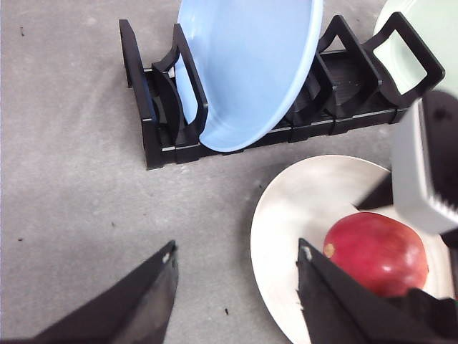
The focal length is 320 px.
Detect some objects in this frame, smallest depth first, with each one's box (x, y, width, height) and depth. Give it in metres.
red apple: [323, 212, 105, 85]; 0.242 m
light blue plate: [175, 0, 148, 152]; 0.289 m
white plate: [250, 156, 204, 188]; 0.335 m
black dish rack: [120, 12, 324, 157]; 0.406 m
white plate: [374, 0, 84, 97]; 0.415 m

